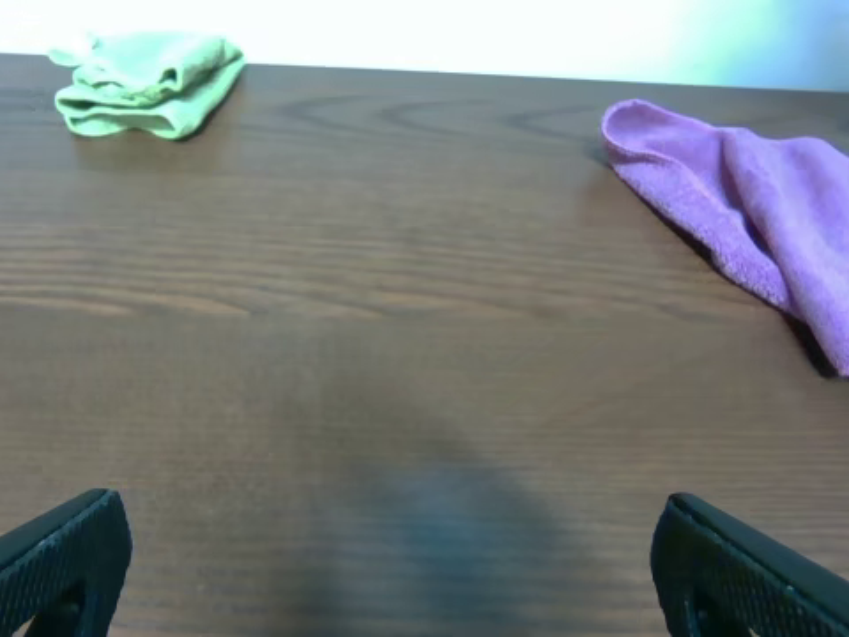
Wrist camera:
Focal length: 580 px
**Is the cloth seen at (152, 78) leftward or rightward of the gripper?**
Left, that's it.

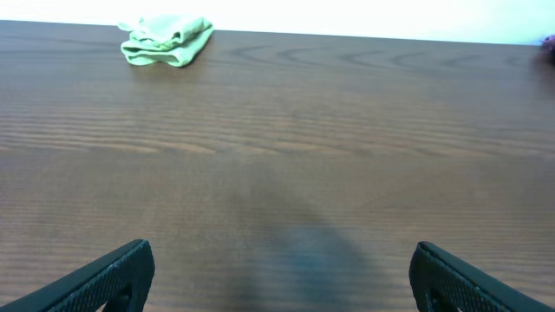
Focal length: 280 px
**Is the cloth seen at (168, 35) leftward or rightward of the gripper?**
Left, that's it.

